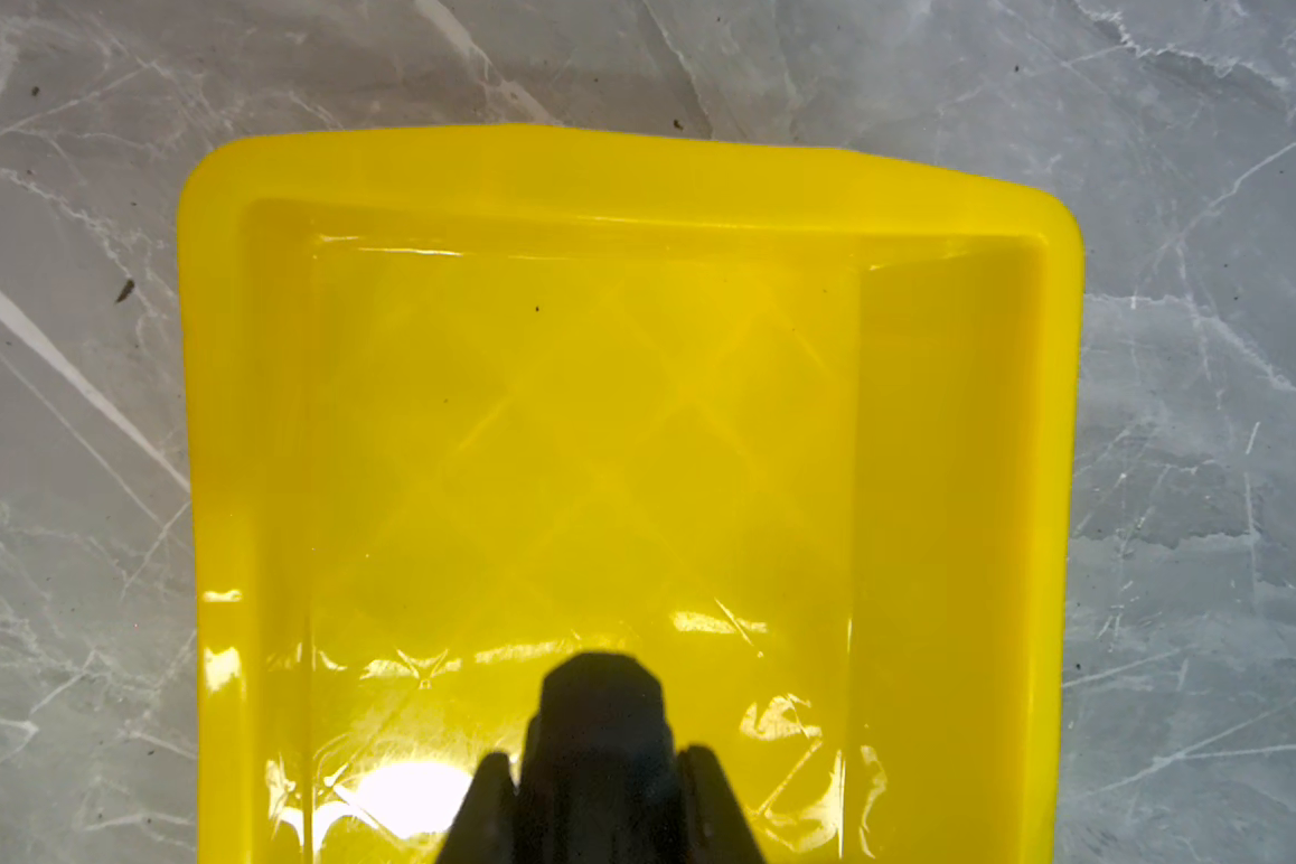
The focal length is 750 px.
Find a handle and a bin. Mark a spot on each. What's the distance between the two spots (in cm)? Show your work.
Handle: pixel (603, 787), depth ≈ 8.0 cm
Bin: pixel (599, 170), depth ≈ 14.1 cm
Gap in the image plane ≈ 7.6 cm
Depth gap = 14.1 - 8.0 = 6.1 cm
Straight-line distance = √(gap in the image plane² + depth gap²) = √(7.6² + 6.1²) = 9.7 cm
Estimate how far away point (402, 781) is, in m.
0.208
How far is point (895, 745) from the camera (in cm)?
21.1
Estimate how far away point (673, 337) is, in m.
0.218
